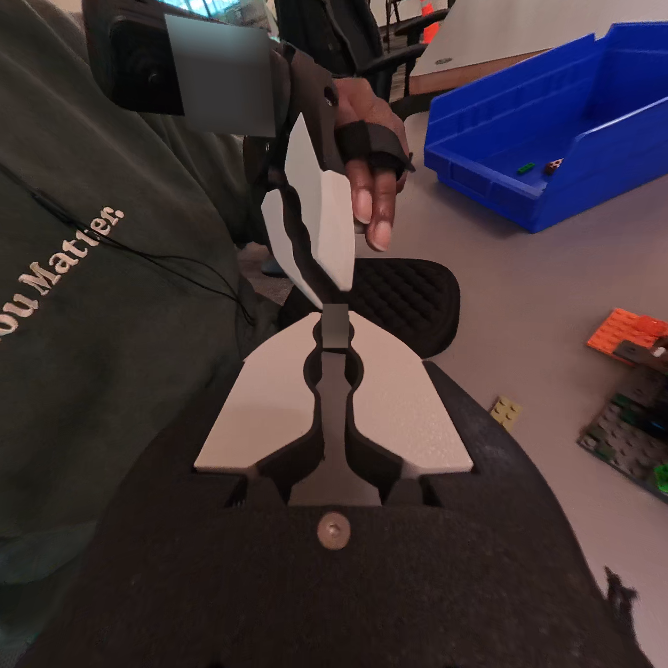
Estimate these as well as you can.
From the lens, the point at (160, 240) is about 0.24 m away.
Checking the point at (120, 32) against the point at (59, 112), the farther from the camera turns out to be the point at (59, 112).
The distance between the lens and the point at (204, 173) is 0.34 m.
Out of the point at (493, 448) and the point at (517, 93), the one further from the camera is the point at (517, 93).
